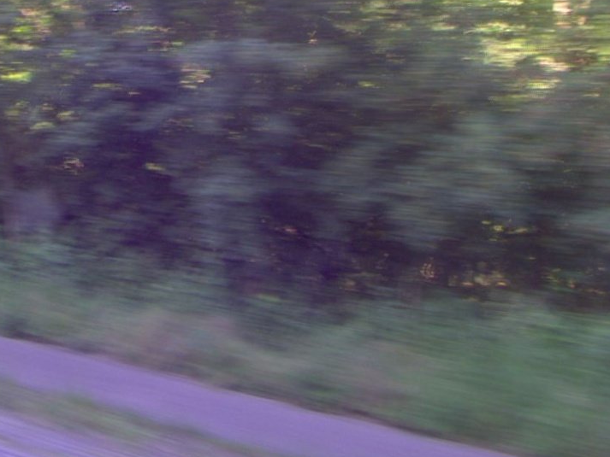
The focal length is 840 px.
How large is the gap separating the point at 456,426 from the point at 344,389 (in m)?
1.04

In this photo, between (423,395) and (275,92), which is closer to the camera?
(423,395)

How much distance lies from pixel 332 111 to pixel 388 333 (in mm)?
2589

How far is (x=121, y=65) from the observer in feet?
31.2

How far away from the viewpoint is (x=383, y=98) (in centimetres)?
981

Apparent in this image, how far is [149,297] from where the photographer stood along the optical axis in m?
10.5

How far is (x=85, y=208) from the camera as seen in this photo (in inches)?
472

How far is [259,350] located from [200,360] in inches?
38.9

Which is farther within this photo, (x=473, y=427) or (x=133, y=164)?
(x=133, y=164)

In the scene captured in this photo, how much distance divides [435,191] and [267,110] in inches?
93.8

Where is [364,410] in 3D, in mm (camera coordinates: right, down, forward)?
(540, 1696, 8471)

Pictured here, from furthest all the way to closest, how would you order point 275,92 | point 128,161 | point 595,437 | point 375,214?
point 128,161 → point 275,92 → point 375,214 → point 595,437

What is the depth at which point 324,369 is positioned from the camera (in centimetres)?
853

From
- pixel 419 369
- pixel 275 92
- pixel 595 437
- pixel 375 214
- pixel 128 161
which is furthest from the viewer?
pixel 128 161

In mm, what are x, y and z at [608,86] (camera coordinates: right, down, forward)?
(3366, -1555, 10489)

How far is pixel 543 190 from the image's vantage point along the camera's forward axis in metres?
10.4

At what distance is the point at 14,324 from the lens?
9.77 metres

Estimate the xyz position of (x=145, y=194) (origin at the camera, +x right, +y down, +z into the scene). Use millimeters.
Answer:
(-2217, -460, 11584)

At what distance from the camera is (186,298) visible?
10041mm

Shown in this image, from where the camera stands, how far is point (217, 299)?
1096cm

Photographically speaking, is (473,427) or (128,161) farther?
(128,161)

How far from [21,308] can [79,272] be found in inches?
34.2

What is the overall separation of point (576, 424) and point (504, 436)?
597 mm
